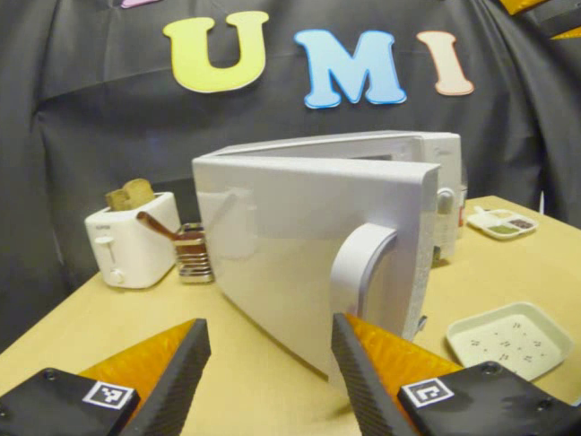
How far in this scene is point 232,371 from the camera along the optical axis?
12.74 inches

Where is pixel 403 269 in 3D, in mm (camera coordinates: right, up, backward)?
(68, -36, -160)

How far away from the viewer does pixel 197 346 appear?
12.4cm

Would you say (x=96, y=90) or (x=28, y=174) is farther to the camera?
(x=96, y=90)

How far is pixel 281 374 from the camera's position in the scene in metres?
0.32

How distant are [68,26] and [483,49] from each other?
5.787 ft

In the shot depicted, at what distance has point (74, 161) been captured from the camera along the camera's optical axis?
73.5cm

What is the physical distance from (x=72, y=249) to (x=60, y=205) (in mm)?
184

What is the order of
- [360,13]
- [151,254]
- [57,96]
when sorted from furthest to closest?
[360,13]
[57,96]
[151,254]

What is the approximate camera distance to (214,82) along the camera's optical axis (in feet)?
2.60

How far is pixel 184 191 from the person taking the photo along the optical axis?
85.3 cm

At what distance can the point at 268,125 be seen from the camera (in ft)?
2.82

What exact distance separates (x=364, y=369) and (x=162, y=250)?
58.1cm

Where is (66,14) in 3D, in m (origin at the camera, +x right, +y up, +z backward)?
(-0.884, 0.903, -0.579)

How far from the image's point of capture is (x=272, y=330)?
14.03 inches

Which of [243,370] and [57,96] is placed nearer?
[243,370]

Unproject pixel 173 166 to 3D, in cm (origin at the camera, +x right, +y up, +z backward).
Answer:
(-36.5, 17.9, -83.0)

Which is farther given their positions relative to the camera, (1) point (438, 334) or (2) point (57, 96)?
(2) point (57, 96)

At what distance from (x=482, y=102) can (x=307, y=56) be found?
2.460 feet

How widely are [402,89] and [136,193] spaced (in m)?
0.94

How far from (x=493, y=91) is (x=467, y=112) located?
0.22 metres

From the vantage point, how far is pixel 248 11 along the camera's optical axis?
0.76 meters

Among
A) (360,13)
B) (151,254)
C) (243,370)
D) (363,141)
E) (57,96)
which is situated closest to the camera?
(243,370)
